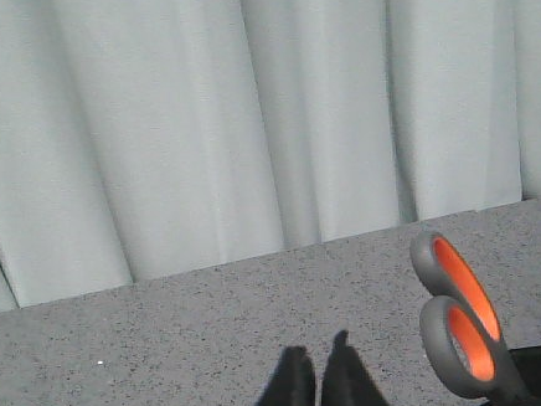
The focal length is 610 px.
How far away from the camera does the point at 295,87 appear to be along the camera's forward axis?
58.9cm

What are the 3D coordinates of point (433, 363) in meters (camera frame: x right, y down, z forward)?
(0.063, 0.062, 0.232)

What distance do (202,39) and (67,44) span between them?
0.118 m

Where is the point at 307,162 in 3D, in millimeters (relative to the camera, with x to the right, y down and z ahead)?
(38, -42, 628)

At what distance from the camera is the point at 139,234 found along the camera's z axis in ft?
2.084

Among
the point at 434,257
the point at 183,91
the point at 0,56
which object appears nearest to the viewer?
the point at 434,257

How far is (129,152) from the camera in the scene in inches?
23.50

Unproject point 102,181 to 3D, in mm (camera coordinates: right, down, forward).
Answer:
(-157, -20, 593)

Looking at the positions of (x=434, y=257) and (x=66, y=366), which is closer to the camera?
(x=434, y=257)

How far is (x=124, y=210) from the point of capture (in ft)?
2.038

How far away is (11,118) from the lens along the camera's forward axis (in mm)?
518

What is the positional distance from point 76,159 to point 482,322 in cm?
39.9

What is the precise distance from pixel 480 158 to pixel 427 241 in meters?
0.419

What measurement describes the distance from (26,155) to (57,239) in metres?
0.085

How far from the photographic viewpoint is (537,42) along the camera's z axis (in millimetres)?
648

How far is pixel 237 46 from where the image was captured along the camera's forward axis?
1.749 ft

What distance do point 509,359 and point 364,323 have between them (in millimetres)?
266

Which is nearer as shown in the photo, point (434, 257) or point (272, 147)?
point (434, 257)

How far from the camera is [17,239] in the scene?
56.9cm

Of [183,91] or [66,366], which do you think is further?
[183,91]

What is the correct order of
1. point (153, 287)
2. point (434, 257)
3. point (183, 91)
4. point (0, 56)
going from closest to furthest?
point (434, 257), point (0, 56), point (183, 91), point (153, 287)

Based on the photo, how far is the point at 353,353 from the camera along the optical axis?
10.5 cm

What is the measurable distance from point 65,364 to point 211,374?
126 millimetres
